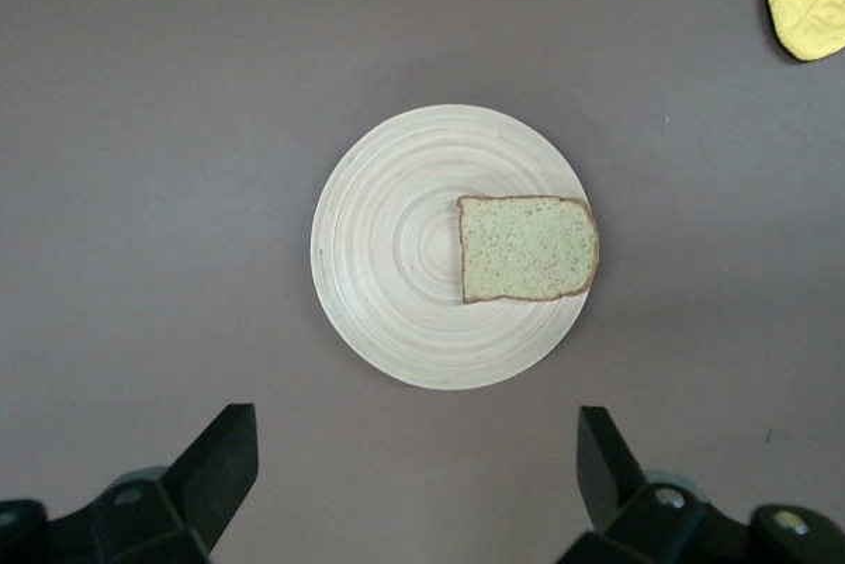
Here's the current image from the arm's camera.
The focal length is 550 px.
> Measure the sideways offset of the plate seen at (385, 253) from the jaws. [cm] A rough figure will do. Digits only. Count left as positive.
+6
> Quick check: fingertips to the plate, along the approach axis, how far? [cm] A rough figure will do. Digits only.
44
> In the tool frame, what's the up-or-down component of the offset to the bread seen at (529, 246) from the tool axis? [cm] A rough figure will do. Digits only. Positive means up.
+1
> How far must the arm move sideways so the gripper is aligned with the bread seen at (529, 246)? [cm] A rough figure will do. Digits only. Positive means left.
-9
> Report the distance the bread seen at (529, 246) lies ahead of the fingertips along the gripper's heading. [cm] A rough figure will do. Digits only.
41
